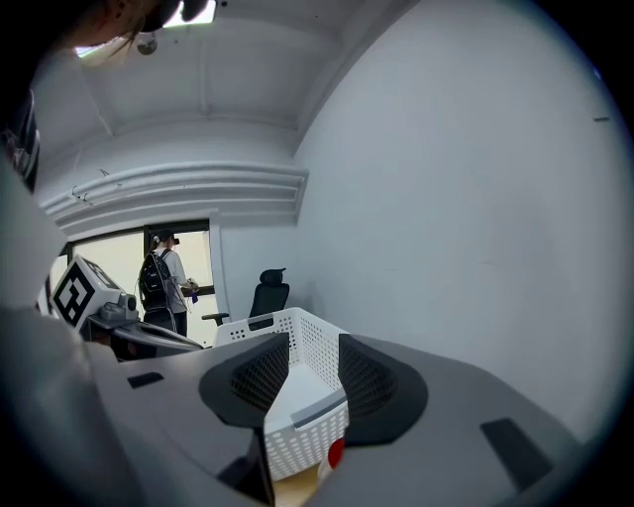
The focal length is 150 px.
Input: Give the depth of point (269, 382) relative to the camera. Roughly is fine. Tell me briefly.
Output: Roughly 0.07 m.
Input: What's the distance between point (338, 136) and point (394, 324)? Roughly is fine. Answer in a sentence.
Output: It's about 1.32 m.
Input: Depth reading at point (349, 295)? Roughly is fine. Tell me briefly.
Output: Approximately 1.05 m.
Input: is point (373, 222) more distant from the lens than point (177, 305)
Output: No.
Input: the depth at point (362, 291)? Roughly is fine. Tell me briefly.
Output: Around 0.93 m.
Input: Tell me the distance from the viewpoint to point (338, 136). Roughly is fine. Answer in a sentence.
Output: It's 0.94 m away.
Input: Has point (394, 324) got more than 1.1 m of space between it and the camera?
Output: No.
